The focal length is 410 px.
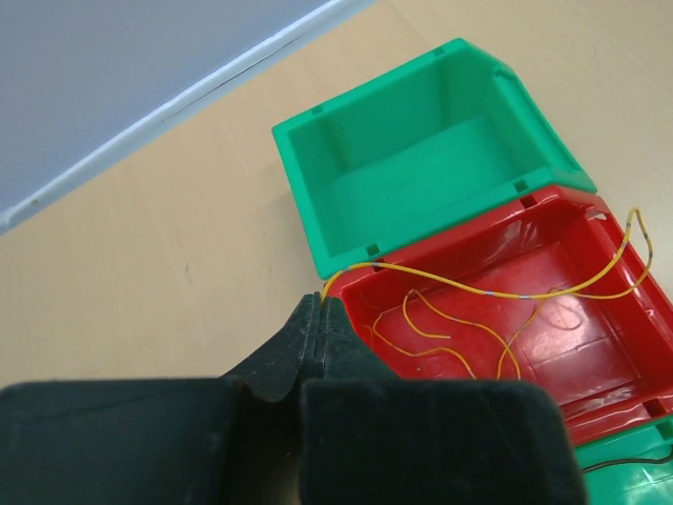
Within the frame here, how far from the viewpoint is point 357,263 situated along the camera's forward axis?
23.5 cm

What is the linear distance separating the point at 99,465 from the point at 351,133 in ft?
0.967

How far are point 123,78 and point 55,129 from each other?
0.091 metres

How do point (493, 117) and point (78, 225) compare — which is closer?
point (493, 117)

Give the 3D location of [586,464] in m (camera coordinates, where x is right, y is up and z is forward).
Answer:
(0.107, -0.090, 0.177)

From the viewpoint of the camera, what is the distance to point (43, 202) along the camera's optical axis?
1.503ft

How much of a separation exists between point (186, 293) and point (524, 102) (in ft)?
0.996

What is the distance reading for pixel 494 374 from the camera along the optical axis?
0.879ft

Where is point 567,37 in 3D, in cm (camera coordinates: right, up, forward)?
(18.9, 18.3, 33.7)

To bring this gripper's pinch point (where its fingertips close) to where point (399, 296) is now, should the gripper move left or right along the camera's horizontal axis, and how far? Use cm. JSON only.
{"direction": "right", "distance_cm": 4.6}

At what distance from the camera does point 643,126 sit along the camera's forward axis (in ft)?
0.977

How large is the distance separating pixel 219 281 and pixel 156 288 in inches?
2.50

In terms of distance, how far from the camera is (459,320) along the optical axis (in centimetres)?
28.3

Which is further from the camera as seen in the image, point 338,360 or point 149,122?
point 149,122

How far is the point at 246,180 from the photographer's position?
14.86 inches

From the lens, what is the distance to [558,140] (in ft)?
0.886

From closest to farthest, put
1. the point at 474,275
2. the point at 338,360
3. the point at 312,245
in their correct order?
the point at 338,360 → the point at 312,245 → the point at 474,275

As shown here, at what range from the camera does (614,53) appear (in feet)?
1.056

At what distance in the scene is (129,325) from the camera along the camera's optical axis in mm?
361

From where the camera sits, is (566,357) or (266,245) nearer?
(566,357)

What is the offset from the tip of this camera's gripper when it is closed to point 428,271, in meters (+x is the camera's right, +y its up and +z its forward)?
(0.060, 0.008, 0.100)

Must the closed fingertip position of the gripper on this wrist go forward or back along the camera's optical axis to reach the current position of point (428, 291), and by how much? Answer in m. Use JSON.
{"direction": "forward", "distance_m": 0.140}

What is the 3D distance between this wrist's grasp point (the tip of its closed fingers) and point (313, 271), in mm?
182

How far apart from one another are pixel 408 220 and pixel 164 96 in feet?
1.004

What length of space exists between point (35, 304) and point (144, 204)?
0.476ft

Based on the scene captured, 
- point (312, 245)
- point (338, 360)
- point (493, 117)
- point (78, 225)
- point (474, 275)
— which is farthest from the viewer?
point (78, 225)

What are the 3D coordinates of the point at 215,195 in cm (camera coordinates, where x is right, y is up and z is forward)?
(-11.6, 5.9, 38.2)
